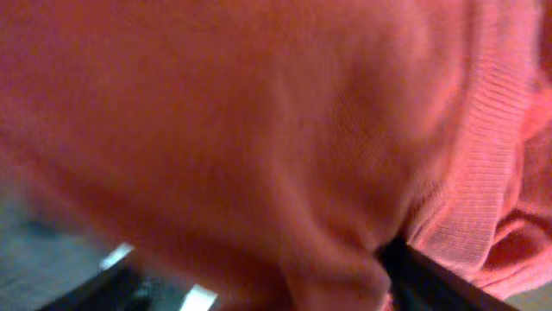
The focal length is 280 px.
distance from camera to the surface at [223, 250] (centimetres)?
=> ~8.8 cm
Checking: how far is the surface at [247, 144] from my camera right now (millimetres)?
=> ~88 mm
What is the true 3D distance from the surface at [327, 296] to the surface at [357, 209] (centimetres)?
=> ~2.9 cm
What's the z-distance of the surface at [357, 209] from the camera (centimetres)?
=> ~9.2 cm
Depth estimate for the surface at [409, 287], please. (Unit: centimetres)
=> ~7.9 cm
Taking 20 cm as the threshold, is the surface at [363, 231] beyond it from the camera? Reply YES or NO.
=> NO
